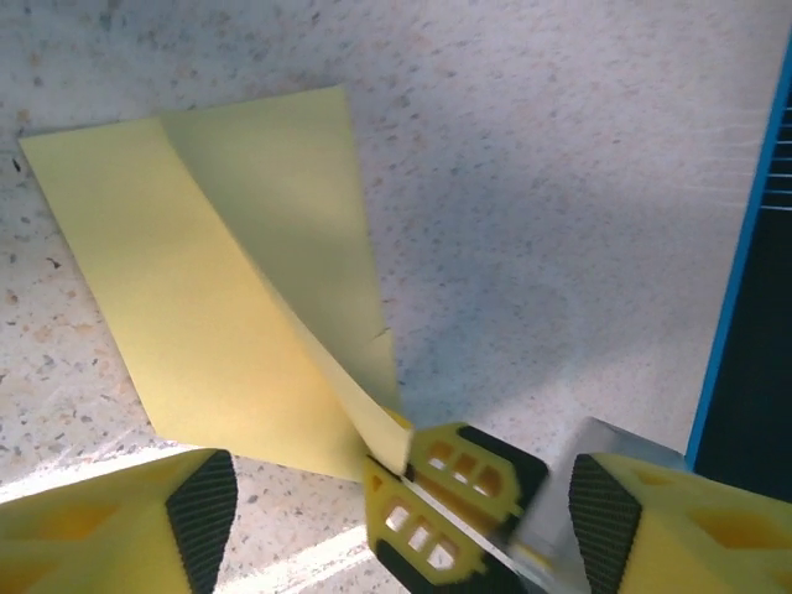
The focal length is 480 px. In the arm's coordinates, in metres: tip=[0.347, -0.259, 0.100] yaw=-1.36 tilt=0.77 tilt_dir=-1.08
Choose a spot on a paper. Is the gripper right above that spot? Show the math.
Paper: at (213, 223)
Spot straight below the gripper: (217, 346)
Gap right in the picture ≈ 0.002 m
Gap up in the picture ≈ 0.039 m
Picture right, in the arm's axes = (cos(yaw), sin(yaw)) = (cos(-1.36), sin(-1.36)) = (0.209, -0.978)
Picture up, in the arm's axes = (-sin(yaw), cos(yaw)) = (0.978, 0.209)
Move = gap right × picture right + gap up × picture up = 0.002 × (0.209, -0.978) + 0.039 × (0.978, 0.209) = (0.039, 0.006) m
New position = tip + move = (0.347, -0.259) + (0.039, 0.006) = (0.386, -0.253) m
Length of the move = √(0.039² + 0.006²) = 0.039 m
Lined up (within 0.02 m)? 0.039 ≥ 0.02, so no
